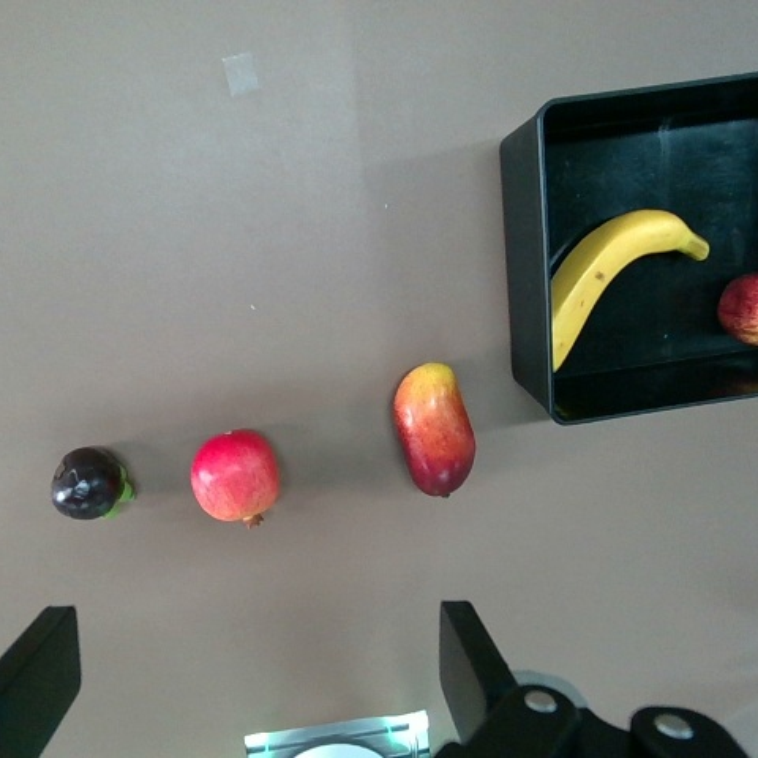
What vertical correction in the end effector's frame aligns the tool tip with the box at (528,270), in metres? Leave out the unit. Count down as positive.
-0.125
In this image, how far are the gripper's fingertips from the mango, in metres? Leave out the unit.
0.381
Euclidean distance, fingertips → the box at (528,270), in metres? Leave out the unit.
0.405
